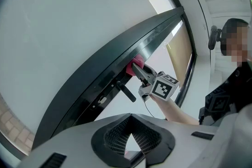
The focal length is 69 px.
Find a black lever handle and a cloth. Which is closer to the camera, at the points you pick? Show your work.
Black lever handle: at (125, 90), depth ~ 27.3 cm
Cloth: at (139, 59), depth ~ 30.7 cm
Comparison: 27.3 < 30.7
Closer: black lever handle
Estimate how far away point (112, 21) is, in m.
0.286
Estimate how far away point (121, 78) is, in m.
0.312
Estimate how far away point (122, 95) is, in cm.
35.7
